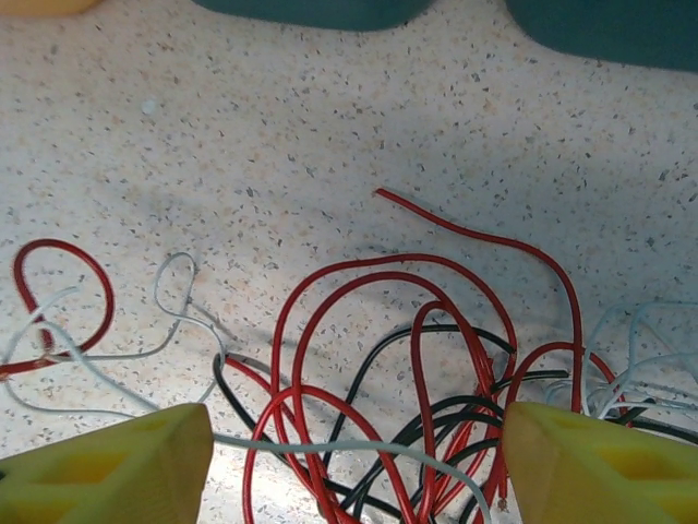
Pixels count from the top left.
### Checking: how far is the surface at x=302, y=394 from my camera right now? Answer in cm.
20

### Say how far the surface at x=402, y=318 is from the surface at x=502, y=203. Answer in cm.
7

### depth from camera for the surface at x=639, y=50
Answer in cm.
18

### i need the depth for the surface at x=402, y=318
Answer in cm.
20

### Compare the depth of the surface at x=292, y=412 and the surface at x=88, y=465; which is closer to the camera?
surface at x=88, y=465

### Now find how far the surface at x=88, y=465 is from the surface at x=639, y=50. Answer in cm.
23

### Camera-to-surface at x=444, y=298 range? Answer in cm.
20

